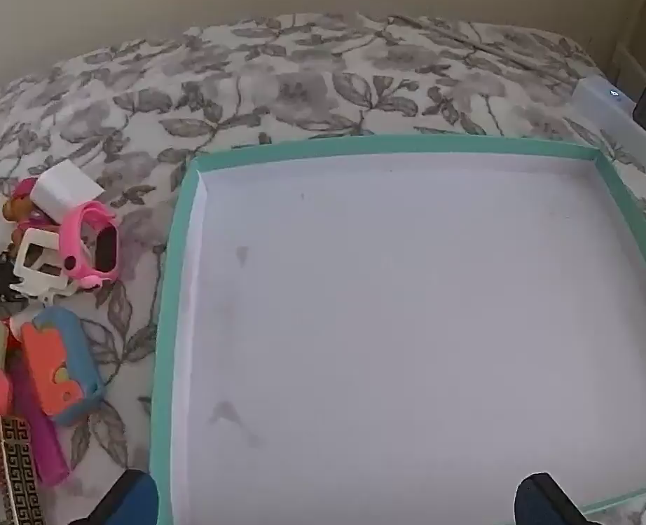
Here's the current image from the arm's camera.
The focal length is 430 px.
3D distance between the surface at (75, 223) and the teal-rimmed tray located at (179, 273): 7 cm
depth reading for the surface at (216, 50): 43 cm
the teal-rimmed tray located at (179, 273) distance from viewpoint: 22 cm
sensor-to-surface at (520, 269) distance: 24 cm
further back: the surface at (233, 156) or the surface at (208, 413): the surface at (233, 156)
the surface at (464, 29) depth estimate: 44 cm
